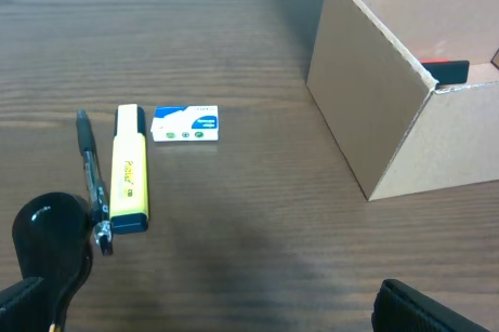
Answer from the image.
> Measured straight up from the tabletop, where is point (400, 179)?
Point (400, 179) is 2.5 centimeters above the tabletop.
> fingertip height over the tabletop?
The tool tip's height over the tabletop is 11.4 centimeters.
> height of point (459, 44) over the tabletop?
Point (459, 44) is 2.4 centimeters above the tabletop.
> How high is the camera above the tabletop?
The camera is 21.0 centimeters above the tabletop.
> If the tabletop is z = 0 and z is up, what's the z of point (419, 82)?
Measured up from the tabletop, point (419, 82) is at 9.3 centimeters.
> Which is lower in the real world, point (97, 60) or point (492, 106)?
Of point (97, 60) and point (492, 106), point (97, 60) is lower.
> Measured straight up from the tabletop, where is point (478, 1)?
Point (478, 1) is 6.4 centimeters above the tabletop.
